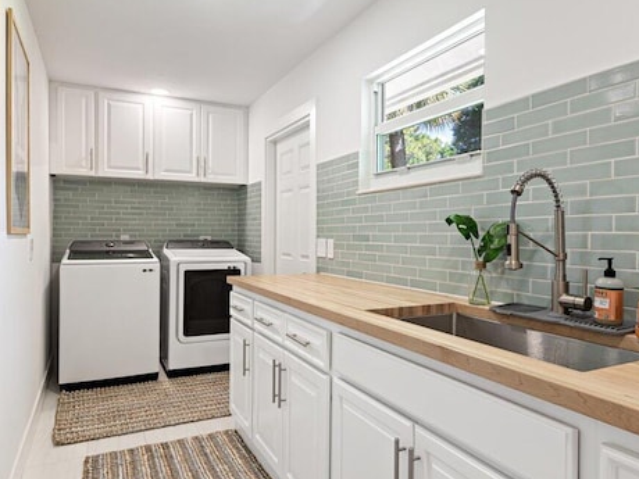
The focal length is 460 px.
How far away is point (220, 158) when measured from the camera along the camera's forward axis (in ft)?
14.2

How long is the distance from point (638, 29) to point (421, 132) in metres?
1.03

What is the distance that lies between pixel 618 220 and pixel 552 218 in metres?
0.21

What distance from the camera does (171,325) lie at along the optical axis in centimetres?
365

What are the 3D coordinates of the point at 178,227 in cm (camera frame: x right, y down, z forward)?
(-135, -12, 447)

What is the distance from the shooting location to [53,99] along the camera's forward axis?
12.2 ft

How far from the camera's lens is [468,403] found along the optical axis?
0.96 metres

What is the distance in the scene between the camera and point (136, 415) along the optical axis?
2.85 m

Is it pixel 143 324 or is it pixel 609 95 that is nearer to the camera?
pixel 609 95

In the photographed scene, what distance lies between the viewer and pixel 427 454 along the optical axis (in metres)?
1.08

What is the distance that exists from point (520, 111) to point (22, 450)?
264 centimetres

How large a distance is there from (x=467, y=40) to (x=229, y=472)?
2.23 m

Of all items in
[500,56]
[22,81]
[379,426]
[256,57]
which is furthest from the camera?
[256,57]

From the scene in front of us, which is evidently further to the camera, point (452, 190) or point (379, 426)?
point (452, 190)

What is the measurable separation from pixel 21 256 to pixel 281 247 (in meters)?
1.88

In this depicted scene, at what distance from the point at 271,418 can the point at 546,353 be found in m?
1.16

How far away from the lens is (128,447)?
244 centimetres

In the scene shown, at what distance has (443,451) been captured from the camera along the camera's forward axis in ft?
3.36

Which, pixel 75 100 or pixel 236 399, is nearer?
pixel 236 399

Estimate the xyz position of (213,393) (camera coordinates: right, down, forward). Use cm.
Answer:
(-75, 110, 325)

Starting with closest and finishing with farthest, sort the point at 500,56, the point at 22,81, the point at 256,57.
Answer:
1. the point at 500,56
2. the point at 22,81
3. the point at 256,57

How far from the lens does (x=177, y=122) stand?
13.7 ft

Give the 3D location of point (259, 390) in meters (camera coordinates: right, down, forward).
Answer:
(-0.28, 0.71, 2.14)
